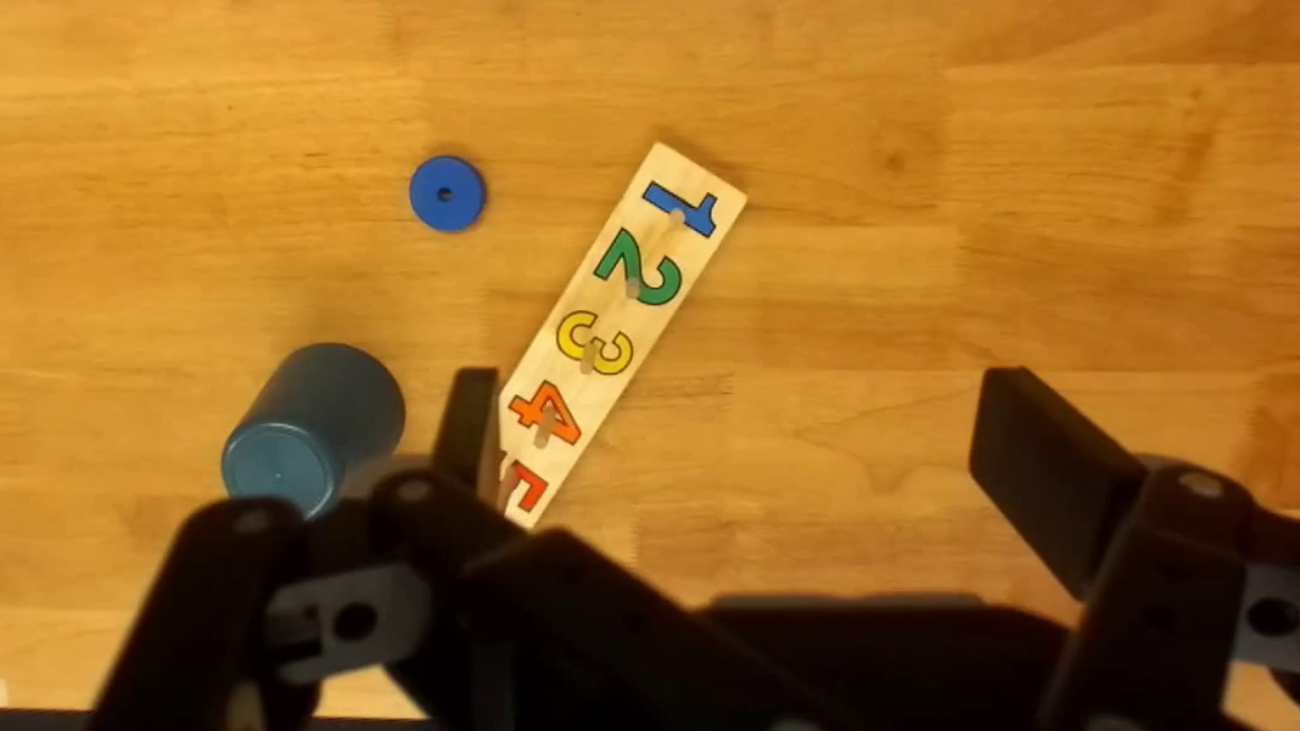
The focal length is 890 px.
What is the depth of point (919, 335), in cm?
46.4
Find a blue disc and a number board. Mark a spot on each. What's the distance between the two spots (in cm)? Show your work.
Blue disc: pixel (443, 185), depth ≈ 46.0 cm
Number board: pixel (676, 212), depth ≈ 45.0 cm
Offset across the image ≈ 12.0 cm
Depth offset = 46.0 − 45.0 = 1.0 cm
Total distance = √(offset across the image² + depth offset²) = √(12.0² + 1.0²) = 12.0 cm
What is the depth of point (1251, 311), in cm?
44.9
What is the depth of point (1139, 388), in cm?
46.3
